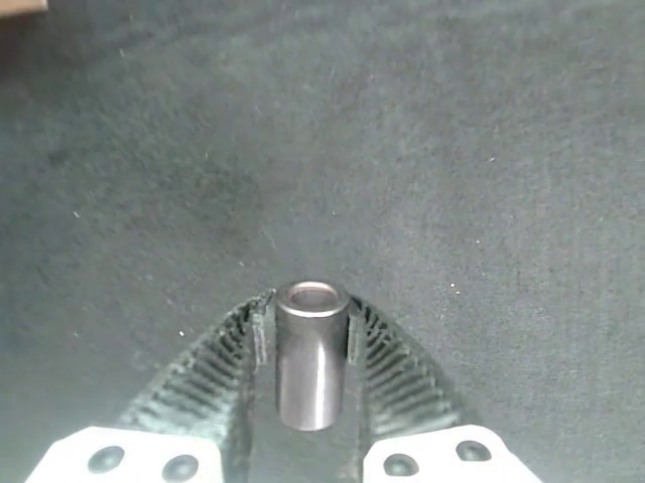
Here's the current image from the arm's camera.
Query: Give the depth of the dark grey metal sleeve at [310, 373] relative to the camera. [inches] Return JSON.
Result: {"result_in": 4.8}
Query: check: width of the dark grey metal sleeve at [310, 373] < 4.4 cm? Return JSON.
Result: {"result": true}
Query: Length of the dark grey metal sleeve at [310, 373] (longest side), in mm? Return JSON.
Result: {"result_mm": 41}
